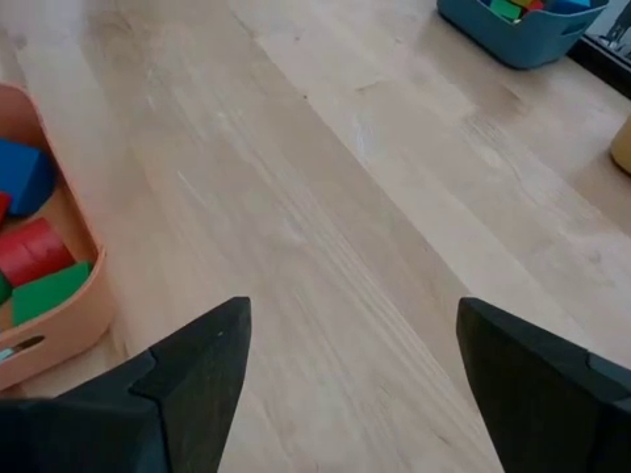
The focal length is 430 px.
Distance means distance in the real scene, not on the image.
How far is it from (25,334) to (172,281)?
0.084 metres

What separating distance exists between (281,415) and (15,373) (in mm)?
118

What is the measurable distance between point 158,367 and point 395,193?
0.820 feet

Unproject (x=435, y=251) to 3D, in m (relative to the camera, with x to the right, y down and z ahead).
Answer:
(0.077, 0.010, 0.274)

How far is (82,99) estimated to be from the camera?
1.031 feet

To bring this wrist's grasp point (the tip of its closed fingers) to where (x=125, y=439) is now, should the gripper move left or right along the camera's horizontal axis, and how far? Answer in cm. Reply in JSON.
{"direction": "left", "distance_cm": 3.3}

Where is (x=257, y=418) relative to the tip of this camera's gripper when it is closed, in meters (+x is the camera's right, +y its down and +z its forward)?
(-0.039, 0.068, 0.093)

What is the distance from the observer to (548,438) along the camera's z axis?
7.1cm

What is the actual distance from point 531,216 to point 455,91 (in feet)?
0.465

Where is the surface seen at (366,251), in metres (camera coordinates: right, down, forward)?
(0.032, 0.009, 0.267)

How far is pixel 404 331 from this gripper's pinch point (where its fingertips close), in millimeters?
140

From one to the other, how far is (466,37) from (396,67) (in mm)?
108

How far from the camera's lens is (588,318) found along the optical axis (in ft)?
0.852

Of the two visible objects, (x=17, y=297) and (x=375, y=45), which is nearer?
(x=17, y=297)

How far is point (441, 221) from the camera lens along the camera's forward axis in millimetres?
290

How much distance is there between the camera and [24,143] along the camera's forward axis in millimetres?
248

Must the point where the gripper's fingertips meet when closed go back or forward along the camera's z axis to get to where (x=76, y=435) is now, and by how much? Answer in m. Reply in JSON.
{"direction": "back", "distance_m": 0.068}

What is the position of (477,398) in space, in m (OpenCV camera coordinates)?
(0.036, 0.036, 0.095)

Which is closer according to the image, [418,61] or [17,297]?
[17,297]

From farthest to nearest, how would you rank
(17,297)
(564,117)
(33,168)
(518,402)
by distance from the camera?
(564,117) > (33,168) > (17,297) > (518,402)

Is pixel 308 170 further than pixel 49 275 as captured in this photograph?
Yes

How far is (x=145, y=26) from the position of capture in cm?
37.8

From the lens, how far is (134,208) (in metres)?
0.264

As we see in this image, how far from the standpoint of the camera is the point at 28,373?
0.620 feet

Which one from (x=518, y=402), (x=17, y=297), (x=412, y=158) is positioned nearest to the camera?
(x=518, y=402)

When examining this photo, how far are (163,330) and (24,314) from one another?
0.062 m

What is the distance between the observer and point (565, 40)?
39.2 centimetres
